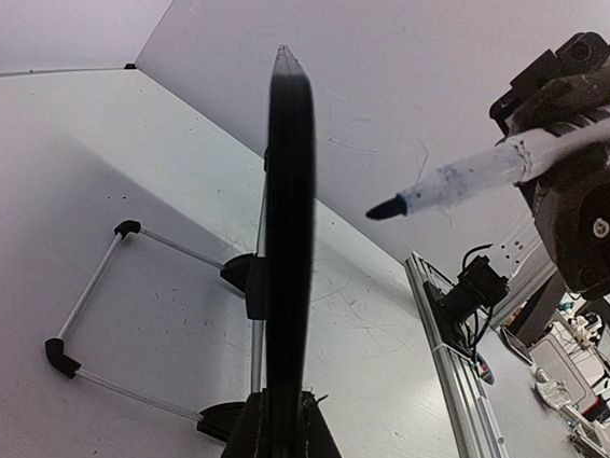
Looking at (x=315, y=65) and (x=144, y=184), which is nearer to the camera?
(x=144, y=184)

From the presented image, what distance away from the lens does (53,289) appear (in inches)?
7.88

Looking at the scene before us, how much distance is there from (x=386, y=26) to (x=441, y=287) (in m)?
0.552

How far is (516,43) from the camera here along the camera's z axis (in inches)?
23.78

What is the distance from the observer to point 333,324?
0.406m

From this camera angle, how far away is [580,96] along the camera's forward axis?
0.065 meters

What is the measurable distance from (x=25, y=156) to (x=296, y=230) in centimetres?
33.7

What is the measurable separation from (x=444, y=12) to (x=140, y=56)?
2.089 ft

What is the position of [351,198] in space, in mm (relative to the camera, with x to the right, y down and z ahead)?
(98, -63, 763)

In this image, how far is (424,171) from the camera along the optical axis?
28.76 inches

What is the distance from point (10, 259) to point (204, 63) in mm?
606

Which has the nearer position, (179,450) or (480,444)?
(179,450)

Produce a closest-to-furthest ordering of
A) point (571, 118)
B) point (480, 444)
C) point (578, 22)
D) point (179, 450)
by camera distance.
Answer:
point (571, 118) → point (179, 450) → point (480, 444) → point (578, 22)

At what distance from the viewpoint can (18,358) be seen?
150mm

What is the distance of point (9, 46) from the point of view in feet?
1.052

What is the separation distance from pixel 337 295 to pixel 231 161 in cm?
28.4

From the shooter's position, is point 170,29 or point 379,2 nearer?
point 379,2

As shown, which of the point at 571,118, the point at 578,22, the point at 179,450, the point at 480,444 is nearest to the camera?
the point at 571,118

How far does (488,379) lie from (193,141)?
0.638 m

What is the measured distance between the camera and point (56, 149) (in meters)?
0.304

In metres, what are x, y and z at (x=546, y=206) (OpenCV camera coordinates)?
(0.060, -0.005, 0.078)

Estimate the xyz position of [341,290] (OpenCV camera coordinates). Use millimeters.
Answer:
(49, 82, 488)

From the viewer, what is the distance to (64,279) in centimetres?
21.3
